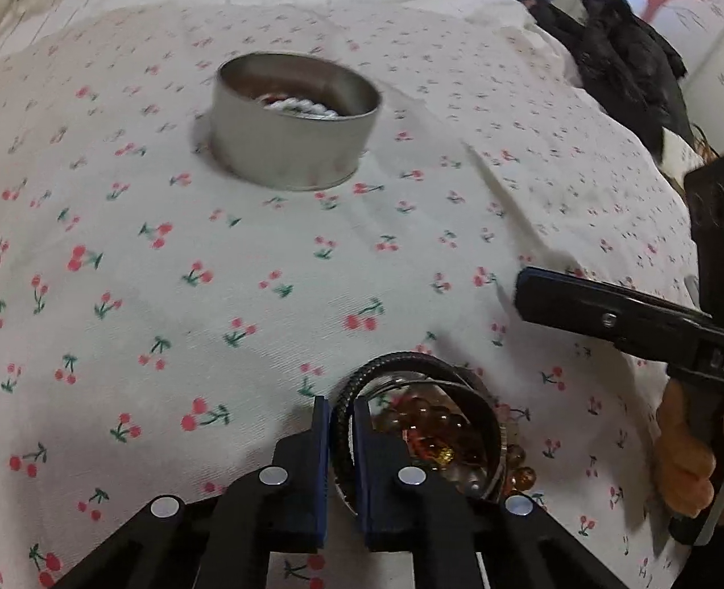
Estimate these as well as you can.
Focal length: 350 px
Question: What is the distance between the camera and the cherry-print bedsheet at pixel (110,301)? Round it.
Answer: Approximately 12 centimetres.

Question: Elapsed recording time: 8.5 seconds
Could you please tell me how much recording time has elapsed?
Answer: The elapsed recording time is 8.5 seconds.

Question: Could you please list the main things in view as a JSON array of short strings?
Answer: ["cherry-print cloth", "round silver container", "brown beads", "black ring-shaped band", "black gripper jaws", "another black gripper or tool", "part of a hand", "dark bundled fabric"]

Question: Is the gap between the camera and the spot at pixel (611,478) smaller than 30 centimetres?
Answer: yes

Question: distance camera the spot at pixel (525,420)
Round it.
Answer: Somewhere near 15 centimetres.

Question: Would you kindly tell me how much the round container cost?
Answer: I'm sorry, but I can't tell the container's price from this photo.

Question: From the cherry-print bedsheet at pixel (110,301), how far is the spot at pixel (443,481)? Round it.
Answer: Somewhere around 14 centimetres.

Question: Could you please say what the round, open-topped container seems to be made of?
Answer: It seems to be made of metal.

